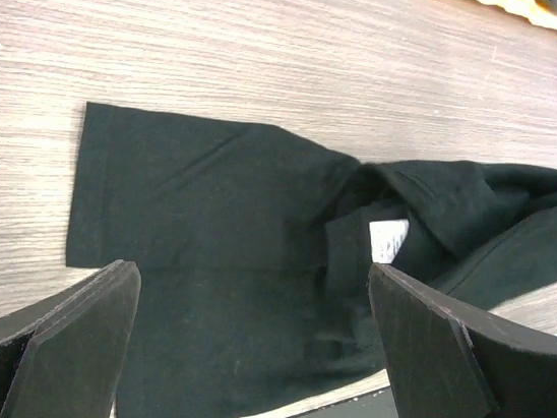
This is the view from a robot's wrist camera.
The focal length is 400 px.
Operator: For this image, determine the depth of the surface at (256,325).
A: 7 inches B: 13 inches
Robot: B
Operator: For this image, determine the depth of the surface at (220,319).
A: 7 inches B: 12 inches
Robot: B
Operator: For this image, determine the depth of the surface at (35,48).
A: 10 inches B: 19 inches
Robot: A
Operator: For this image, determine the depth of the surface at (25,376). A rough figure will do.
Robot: 3 inches
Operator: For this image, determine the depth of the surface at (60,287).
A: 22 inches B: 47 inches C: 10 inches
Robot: C
